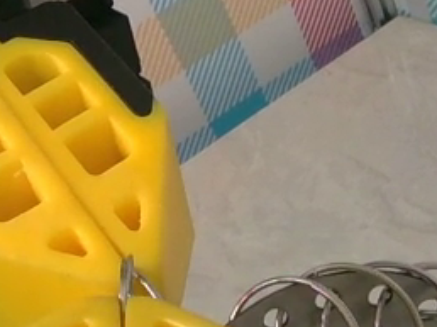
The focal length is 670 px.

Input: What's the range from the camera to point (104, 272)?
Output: 4.2 in.
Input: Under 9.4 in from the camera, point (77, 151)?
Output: Yep.
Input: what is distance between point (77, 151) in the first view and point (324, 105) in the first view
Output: 28.1 in.
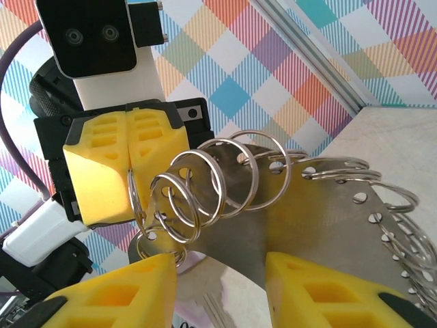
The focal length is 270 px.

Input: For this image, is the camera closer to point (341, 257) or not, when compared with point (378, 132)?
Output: Yep.
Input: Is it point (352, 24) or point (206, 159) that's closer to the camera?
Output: Point (206, 159).
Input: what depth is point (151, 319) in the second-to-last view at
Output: 3.3 in.
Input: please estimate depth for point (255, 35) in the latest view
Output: 29.1 in.
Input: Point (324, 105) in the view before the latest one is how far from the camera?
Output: 32.1 in.
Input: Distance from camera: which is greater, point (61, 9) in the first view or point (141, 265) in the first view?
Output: Point (61, 9) in the first view.
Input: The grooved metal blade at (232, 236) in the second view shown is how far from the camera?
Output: 3.8 in.
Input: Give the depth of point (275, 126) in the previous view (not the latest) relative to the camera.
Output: 32.4 in.
